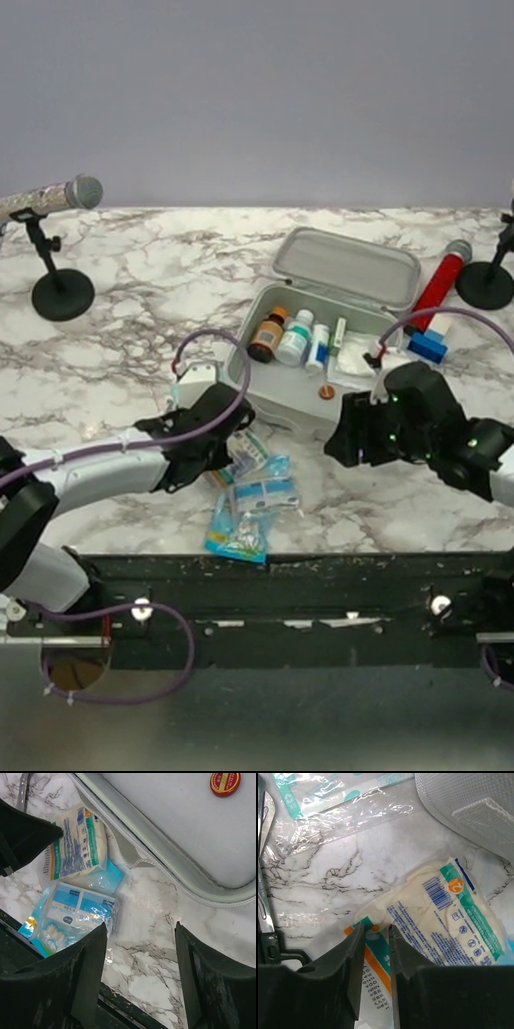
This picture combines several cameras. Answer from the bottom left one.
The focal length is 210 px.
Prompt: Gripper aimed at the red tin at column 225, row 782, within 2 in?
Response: no

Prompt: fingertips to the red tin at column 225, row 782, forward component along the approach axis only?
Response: 4.6 in

